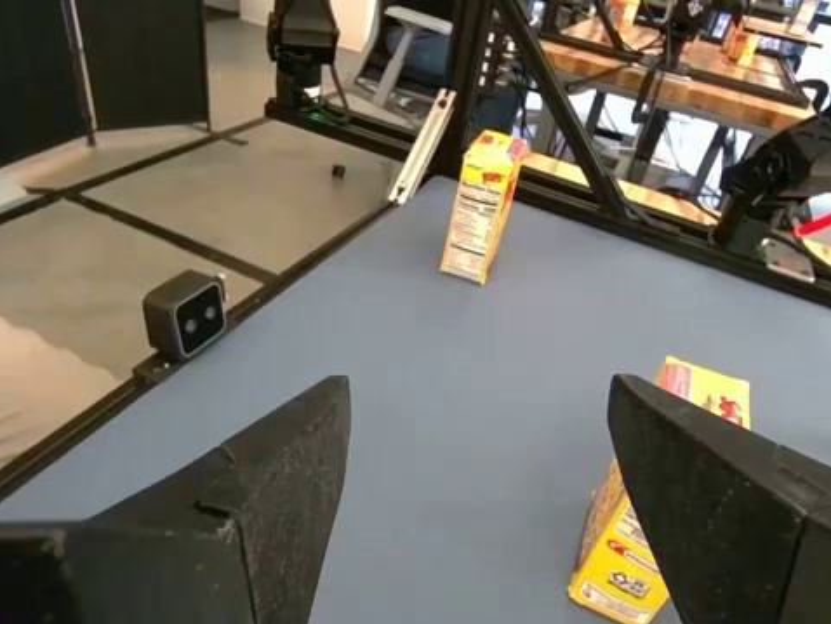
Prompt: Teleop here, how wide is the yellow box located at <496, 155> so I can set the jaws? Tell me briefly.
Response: In reality, the yellow box located at <496, 155> is 49 millimetres wide.

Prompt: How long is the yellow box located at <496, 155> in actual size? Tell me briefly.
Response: The maximum extent of the yellow box located at <496, 155> is roughly 134 millimetres.

